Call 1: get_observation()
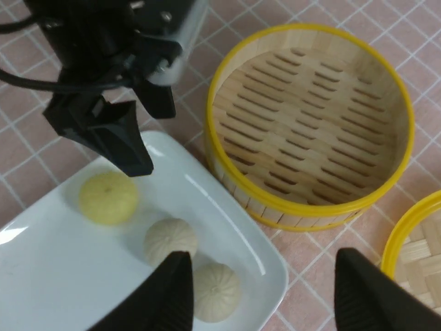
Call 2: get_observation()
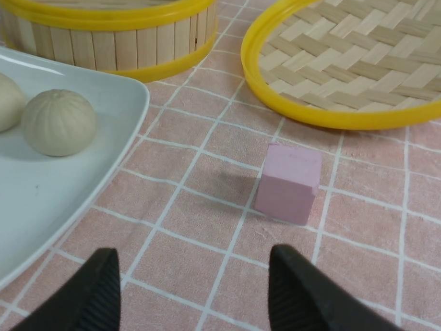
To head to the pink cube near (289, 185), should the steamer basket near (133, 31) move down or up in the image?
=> down
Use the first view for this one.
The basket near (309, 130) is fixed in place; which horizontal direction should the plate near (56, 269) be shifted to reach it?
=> right
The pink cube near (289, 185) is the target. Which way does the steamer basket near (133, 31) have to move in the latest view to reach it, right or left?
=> right
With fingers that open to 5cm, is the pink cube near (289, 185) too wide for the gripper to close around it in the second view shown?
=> no
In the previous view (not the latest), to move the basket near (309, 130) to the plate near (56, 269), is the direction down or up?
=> down
